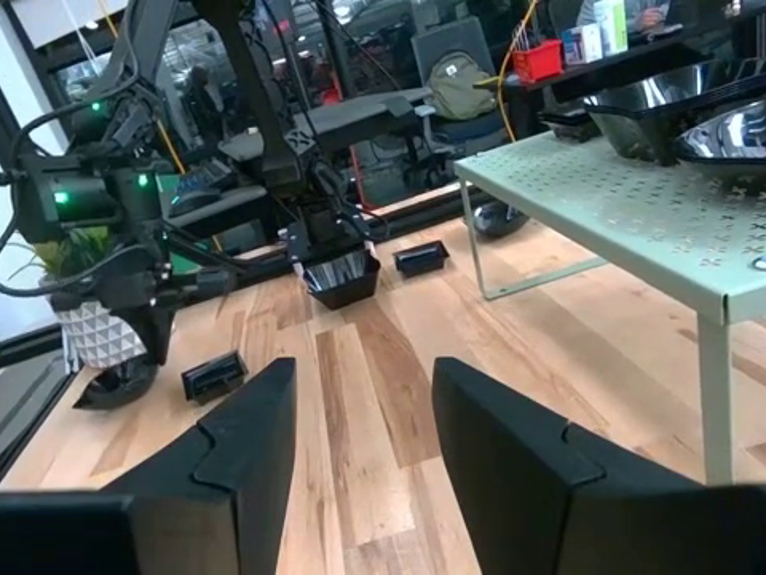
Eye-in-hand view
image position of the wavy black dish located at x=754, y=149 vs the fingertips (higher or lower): higher
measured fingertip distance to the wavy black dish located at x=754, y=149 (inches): 8.7
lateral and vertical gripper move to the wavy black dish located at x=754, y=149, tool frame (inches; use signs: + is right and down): 6.9, -1.3
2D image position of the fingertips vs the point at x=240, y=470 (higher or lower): higher
